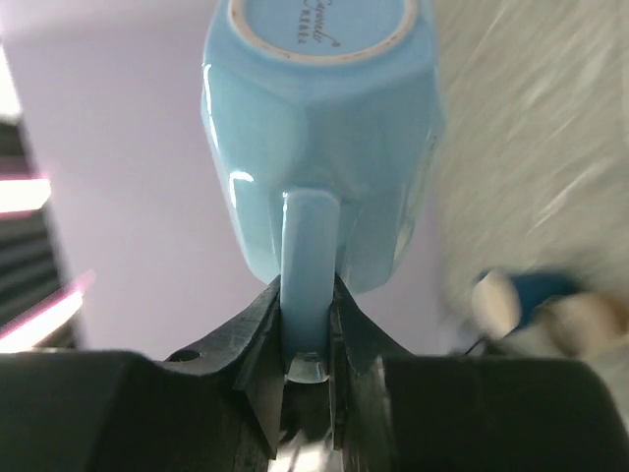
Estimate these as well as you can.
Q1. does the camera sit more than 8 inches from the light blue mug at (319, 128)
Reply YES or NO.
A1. NO

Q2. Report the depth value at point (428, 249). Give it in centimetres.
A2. 95.9 centimetres

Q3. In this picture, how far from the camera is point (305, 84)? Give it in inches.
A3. 4.1 inches

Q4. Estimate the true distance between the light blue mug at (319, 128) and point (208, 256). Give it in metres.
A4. 0.817 metres

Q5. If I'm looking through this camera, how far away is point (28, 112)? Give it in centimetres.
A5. 77.2 centimetres

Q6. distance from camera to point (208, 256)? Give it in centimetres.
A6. 87.7 centimetres

